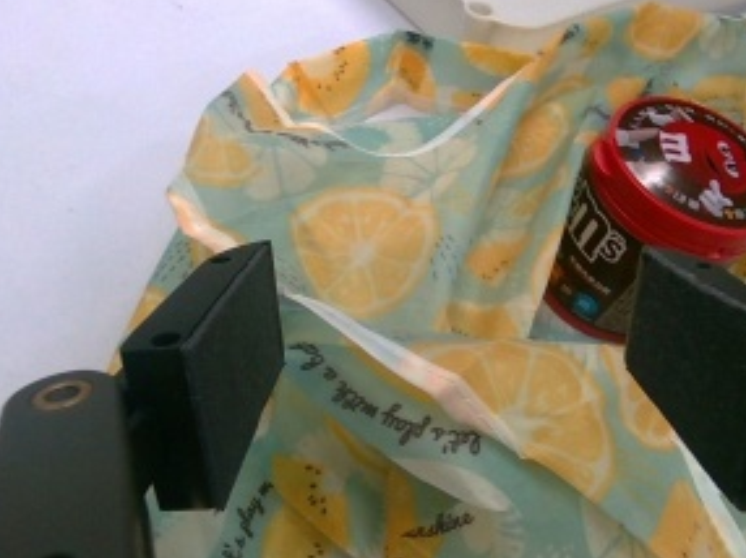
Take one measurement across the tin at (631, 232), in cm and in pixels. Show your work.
Actual size ~ 9.5 cm
Edges: (553, 310), (738, 126)
Size in the image = sqrt((738 - 553)**2 + (310 - 126)**2) = 261 px
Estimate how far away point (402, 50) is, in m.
0.267
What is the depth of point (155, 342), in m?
0.073
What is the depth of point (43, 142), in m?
0.233
